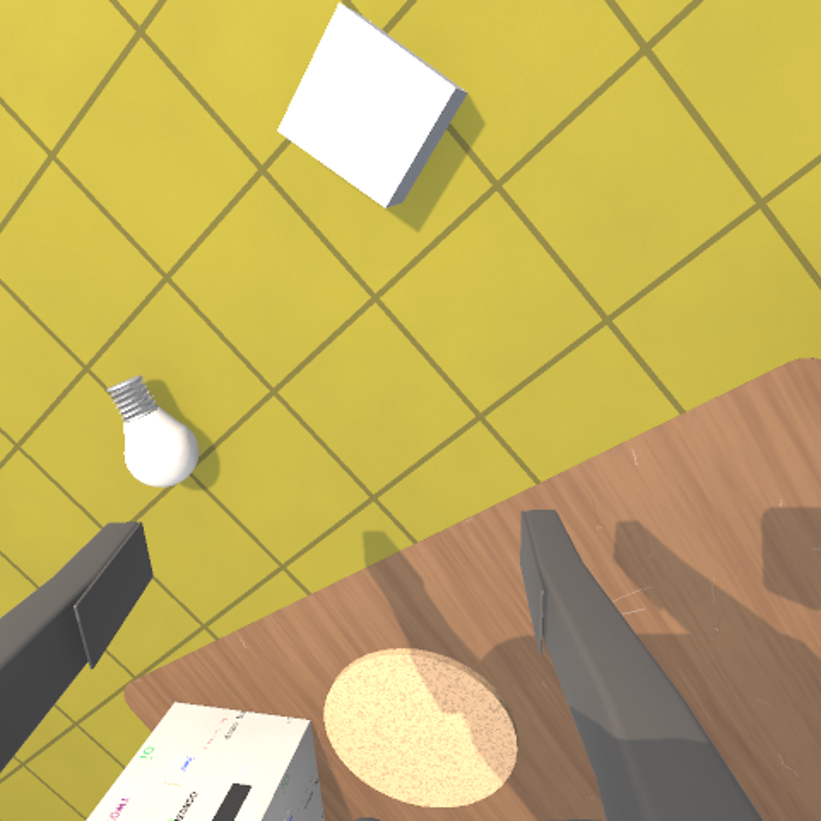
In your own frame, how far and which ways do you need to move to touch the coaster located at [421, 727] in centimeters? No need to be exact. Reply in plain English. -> In the tool frame, the coaster is offset from the fingertips by 2 cm to the right, 15 cm down and 9 cm forward.
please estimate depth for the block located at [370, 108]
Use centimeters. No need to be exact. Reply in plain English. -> The range from the camera to the block located at [370, 108] is 19 cm.
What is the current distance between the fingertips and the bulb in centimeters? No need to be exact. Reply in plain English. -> Distance from the fingertips to the bulb: 12 cm.
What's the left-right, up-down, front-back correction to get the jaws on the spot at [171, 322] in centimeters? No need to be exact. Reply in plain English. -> My fingers reach the spot at [171, 322] once I move 8 cm to the left, 3 cm up and 11 cm forward.
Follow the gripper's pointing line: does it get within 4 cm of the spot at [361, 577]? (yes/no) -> no
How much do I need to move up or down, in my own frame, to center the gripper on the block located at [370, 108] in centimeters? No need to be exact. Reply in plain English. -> To bring the jaws onto the block located at [370, 108] vertically in the wrist view, the gripper should travel 10 cm up.
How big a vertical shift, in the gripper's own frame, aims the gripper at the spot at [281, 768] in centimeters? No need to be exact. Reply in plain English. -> To line the gripper up with the spot at [281, 768] in its own frame, it must move 16 cm down.
